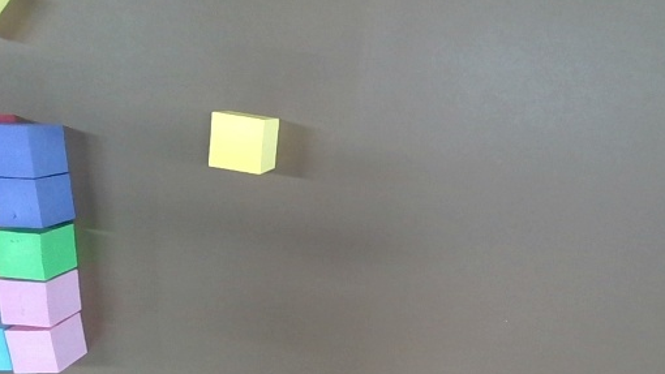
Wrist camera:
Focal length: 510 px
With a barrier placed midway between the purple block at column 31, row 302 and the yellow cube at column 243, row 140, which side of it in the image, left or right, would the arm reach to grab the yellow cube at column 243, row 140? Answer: Right.
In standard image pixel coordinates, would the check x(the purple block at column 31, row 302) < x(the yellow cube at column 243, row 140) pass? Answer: Yes.
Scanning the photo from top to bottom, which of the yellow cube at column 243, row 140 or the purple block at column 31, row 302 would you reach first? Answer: The yellow cube.
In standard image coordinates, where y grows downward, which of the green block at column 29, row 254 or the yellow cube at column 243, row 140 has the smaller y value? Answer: The yellow cube.
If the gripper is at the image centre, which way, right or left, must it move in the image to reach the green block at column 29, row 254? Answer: Left.
